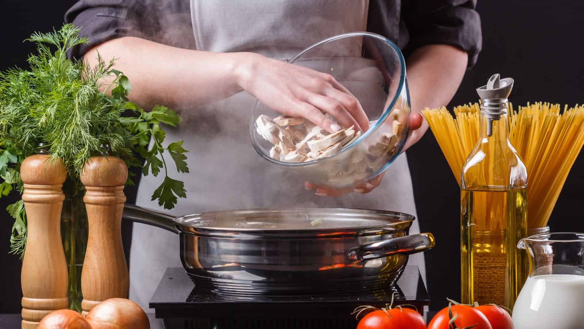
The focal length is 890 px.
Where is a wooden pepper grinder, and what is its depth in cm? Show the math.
Position in the image: (43, 239)
Opposite edges: (36, 326), (41, 144)
Size in pixels = sqrt((41 - 36)^2 + (326 - 144)^2) = 182 px
Actual size ≈ 21.7 cm
Distance = focal length * actual size / size in pixels = 890 * 21.7 / 182 = 106.1 cm
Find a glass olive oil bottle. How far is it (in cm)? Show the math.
Position in the image: (492, 208)
Opposite edges: (490, 302), (496, 74)
Size in pixels = sqrt((496 - 490)^2 + (302 - 74)^2) = 228 px
Actual size ≈ 26.8 cm
Distance = focal length * actual size / size in pixels = 890 * 26.8 / 228 = 104.6 cm
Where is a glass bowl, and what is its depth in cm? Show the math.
Position in the image: (375, 98)
Opposite edges: (323, 185), (381, 36)
Size in pixels = sqrt((381 - 323)^2 + (185 - 36)^2) = 160 px
Actual size ≈ 21.4 cm
Distance = focal length * actual size / size in pixels = 890 * 21.4 / 160 = 119.0 cm
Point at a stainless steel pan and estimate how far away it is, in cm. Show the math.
Position in the image: (291, 249)
Opposite edges: (125, 216), (431, 247)
Size in pixels = sqrt((431 - 125)^2 + (247 - 216)^2) = 308 px
Actual size ≈ 34.3 cm
Distance = focal length * actual size / size in pixels = 890 * 34.3 / 308 = 99.1 cm
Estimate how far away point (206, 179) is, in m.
1.43
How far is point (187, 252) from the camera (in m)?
1.02
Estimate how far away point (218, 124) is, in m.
1.42
